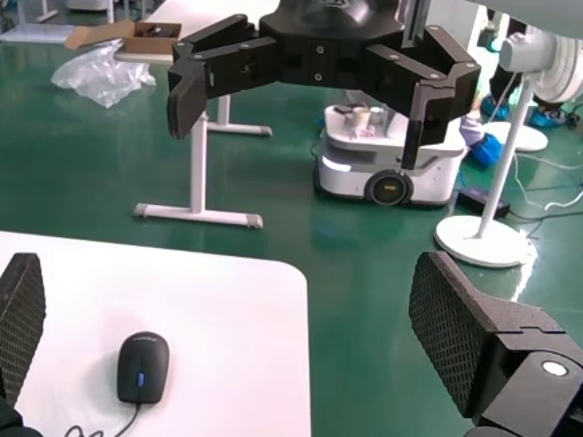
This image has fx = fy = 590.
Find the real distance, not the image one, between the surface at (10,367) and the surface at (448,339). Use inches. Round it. approximately 4 inches
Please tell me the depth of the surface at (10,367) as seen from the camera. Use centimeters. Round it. approximately 12 centimeters
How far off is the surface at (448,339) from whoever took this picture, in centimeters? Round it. approximately 14 centimeters
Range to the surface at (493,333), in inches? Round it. approximately 5 inches
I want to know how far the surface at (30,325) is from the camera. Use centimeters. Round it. approximately 14 centimeters
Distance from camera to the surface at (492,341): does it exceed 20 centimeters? no
